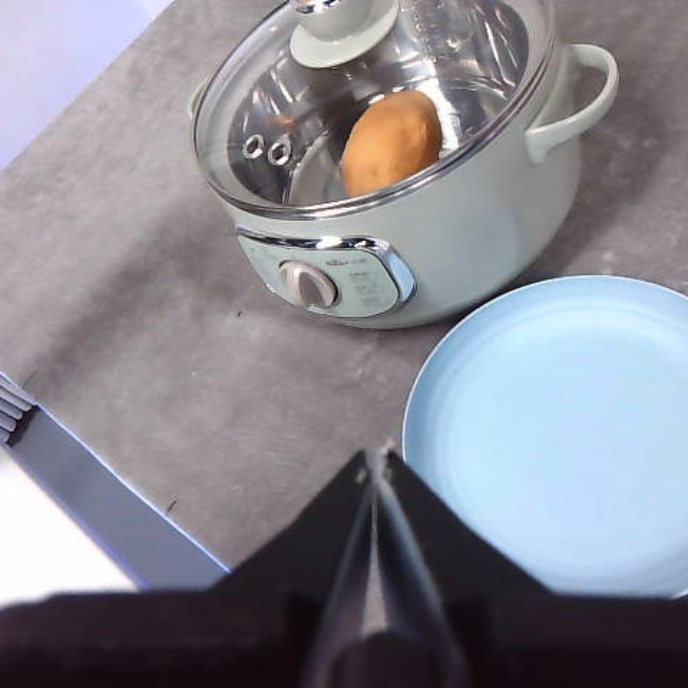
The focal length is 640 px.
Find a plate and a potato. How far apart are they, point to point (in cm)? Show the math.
Plate: at (595, 422), depth ≈ 37.7 cm
Potato: at (394, 142), depth ≈ 41.7 cm
Difference in the image plane ≈ 21.0 cm
Depth difference = 41.7 - 37.7 = 4.0 cm
Straight-line distance = √(difference in the image plane² + depth difference²) = √(21.0² + 4.0²) = 21.4 cm
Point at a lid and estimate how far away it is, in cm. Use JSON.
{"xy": [275, 118], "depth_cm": 46.7}
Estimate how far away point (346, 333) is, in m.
0.479
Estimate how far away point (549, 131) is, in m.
0.348
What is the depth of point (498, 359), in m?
0.416
